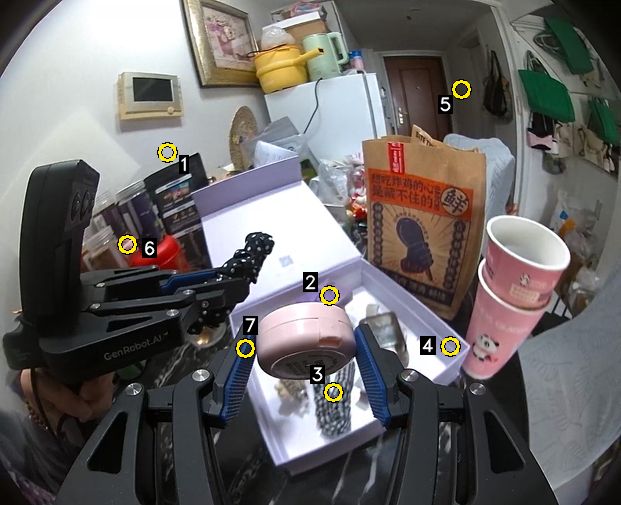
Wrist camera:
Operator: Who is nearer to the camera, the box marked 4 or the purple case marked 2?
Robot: The box is in front.
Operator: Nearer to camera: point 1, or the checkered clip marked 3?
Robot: The checkered clip marked 3 is in front.
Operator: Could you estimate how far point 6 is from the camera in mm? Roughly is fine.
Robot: Its depth is about 379mm.
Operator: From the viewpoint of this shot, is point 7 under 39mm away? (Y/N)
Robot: N
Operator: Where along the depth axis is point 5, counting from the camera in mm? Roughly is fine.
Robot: 1931mm, roughly.
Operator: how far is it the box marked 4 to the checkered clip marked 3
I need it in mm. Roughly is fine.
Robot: ~141mm
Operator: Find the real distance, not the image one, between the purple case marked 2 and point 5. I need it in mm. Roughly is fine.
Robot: 3403mm or so.
